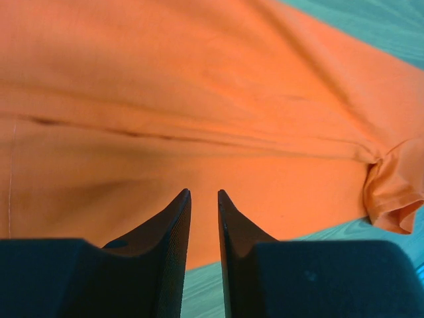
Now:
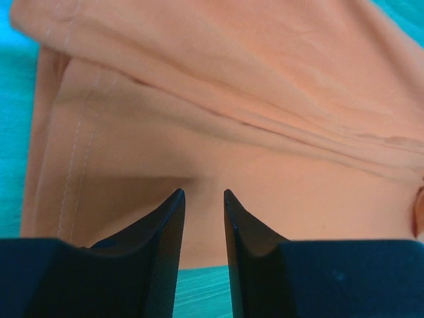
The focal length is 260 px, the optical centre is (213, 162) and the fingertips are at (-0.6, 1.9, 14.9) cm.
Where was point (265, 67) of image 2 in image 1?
[175, 79]
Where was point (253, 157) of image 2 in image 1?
[188, 163]
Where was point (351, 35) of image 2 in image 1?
[265, 35]
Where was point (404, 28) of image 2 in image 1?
[325, 17]
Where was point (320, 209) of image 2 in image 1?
[275, 200]
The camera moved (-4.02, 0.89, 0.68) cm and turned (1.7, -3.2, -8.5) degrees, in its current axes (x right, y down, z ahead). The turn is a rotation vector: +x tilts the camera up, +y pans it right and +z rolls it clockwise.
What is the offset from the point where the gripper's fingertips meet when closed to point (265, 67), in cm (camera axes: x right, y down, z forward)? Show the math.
In image 1: (175, 79)
Lens distortion: small
Without the rotation = (175, 79) rotated by (-1.7, 3.2, 8.5) degrees = (202, 84)
Disparity in x = 202 - 265 = -63 px
Pixels from centre = 202 - 213 = -11 px
Depth = (focal length * move right - pixels from centre * move ahead) / disparity = (260 * (-4.02) - (-11) * 0.68) / (-63) = (-1045.2 - (-7.48)) / (-63) = -1037.72 / (-63) = 16.5 cm
Right of the camera = (x - centre x) * depth / focal length = (265 - 213) * 16.5 / 260 = 3.3 cm
Down from the camera = (y - centre y) * depth / focal length = (67 - 162) * 16.5 / 260 = -6.0 cm
From the fingertips = (right, down, depth) - fingertips = (3.3, -6.0, 16.5) - (-0.6, 1.9, 14.9) = (3.9, -7.9, 1.6) cm
Between the fingers? no
